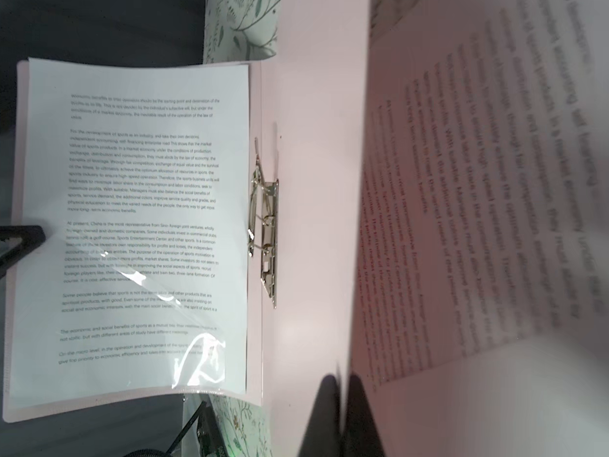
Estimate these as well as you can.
Depth estimate for point 558,389, please. Use cm. Leave out the unit.
9.8
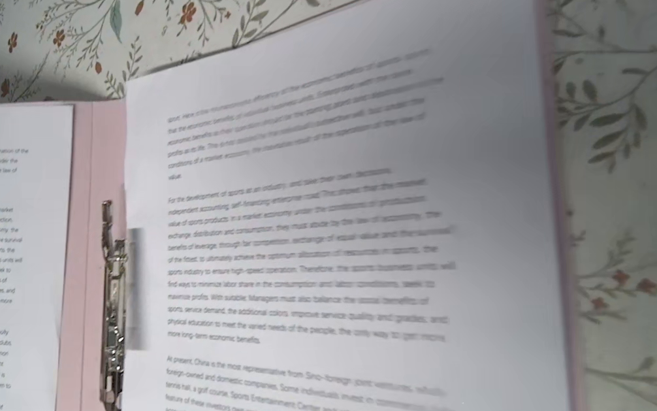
Depth estimate for point 130,311, please. Use cm. Leave out the unit.
24.6
